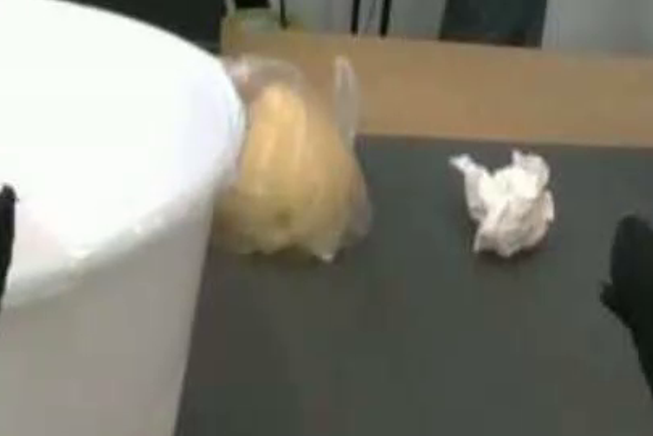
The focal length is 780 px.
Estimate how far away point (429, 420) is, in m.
0.295
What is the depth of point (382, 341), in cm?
33.4
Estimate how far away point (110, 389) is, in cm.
18.9
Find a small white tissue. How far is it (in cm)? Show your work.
Position in the image: (511, 199)
Edge pixels: (468, 208), (552, 196)
Size in the image = sqrt((552 - 468)^2 + (208 - 196)^2) = 85 px
Physical size ≈ 4.3 cm
Distance = focal length * physical size / size in the image = 780 * 4.3 / 85 = 39.5 cm
